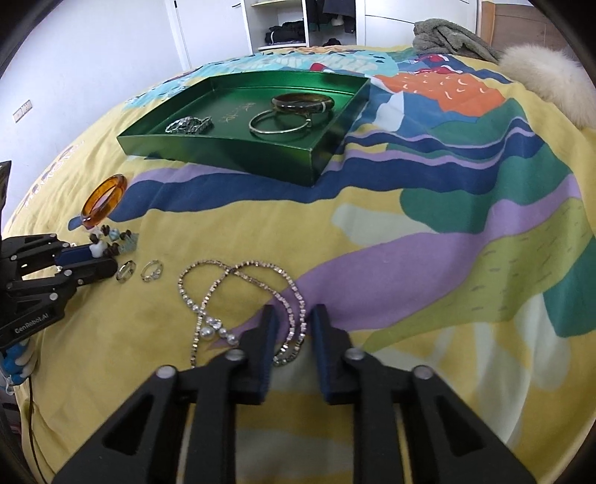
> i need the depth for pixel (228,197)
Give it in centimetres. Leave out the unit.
16.5
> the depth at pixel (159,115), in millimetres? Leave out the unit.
274
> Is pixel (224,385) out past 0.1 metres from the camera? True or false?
false
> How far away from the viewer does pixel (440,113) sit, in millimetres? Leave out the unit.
185
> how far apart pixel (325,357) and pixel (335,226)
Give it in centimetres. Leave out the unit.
7.8
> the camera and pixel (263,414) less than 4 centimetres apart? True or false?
false
